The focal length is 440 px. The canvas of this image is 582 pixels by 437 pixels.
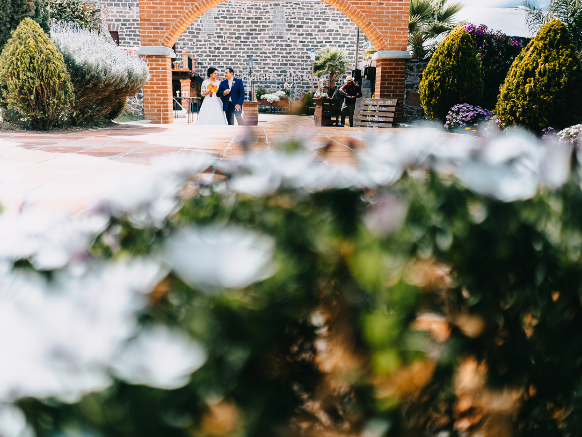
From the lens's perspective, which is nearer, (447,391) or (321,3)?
(447,391)

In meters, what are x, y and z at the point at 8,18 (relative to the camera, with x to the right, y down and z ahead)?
(-4.29, -3.03, 6.67)

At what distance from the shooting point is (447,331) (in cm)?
62

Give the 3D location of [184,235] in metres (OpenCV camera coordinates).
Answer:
(-0.13, 0.02, 0.55)

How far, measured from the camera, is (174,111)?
15.7m

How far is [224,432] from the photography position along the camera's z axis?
0.45 metres

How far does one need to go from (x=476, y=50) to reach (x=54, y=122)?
24.4 feet

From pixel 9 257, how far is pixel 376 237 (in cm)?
48

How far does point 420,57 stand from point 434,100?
13.4ft

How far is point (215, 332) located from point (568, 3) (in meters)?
10.2

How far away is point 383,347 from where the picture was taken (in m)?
0.51

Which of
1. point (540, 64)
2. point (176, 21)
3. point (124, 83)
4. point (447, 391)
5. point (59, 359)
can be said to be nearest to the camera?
point (59, 359)

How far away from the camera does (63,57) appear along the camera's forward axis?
6.63 metres

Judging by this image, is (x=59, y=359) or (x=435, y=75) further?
(x=435, y=75)

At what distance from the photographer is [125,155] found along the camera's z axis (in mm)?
3781

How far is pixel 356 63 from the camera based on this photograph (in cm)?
1765

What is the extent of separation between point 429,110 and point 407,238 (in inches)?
335

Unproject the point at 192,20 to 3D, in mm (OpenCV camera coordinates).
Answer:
(-2048, -4120, 9234)

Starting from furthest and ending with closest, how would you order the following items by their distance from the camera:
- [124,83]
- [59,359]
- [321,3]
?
[321,3] → [124,83] → [59,359]

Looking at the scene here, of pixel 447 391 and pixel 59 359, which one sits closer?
pixel 59 359

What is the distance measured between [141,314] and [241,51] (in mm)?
21466

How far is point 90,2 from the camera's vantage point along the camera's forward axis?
51.0 feet

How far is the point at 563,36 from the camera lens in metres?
5.89
